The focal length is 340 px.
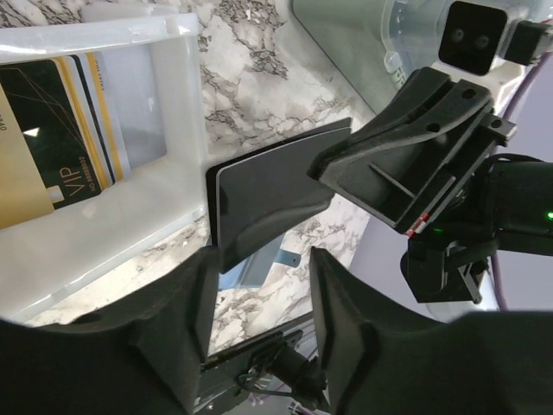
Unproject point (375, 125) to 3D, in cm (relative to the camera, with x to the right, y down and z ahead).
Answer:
(5.7, -5.1, 20.2)

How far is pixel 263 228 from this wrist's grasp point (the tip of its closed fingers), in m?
0.023

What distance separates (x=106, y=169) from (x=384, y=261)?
75.9cm

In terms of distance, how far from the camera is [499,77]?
223 mm

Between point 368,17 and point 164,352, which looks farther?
point 368,17

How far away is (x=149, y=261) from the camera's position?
0.318 meters

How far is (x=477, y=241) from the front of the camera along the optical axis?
29.0cm

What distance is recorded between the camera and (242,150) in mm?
365

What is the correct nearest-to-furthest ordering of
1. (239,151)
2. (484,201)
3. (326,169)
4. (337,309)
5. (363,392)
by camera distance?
(363,392) → (337,309) → (326,169) → (484,201) → (239,151)

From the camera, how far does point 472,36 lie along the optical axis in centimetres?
22.3

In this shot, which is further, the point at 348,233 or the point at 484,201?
the point at 348,233

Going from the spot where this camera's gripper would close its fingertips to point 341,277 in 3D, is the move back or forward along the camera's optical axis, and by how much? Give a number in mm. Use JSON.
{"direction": "back", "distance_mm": 45}

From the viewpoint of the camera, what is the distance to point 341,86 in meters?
0.487

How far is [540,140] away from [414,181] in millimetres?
702

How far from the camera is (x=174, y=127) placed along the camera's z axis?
25.2 centimetres

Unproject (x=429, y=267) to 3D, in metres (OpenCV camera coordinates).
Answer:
(0.137, 0.051, 0.307)

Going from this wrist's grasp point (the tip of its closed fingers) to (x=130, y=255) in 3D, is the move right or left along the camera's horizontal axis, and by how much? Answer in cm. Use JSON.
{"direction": "left", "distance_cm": 8.0}

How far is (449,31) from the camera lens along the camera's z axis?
0.763 feet

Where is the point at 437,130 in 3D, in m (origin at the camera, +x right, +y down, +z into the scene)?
(0.094, -0.048, 0.199)

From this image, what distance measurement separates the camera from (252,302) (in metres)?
0.523

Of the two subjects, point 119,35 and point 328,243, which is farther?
point 328,243

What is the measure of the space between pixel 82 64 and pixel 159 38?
66mm

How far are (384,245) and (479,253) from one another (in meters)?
0.585

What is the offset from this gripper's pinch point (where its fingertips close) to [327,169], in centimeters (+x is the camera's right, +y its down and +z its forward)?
(3.1, -4.1, 2.5)

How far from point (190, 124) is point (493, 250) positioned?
0.873 feet

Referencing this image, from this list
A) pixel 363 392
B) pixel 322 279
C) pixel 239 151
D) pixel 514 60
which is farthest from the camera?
pixel 239 151

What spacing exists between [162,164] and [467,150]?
0.218m
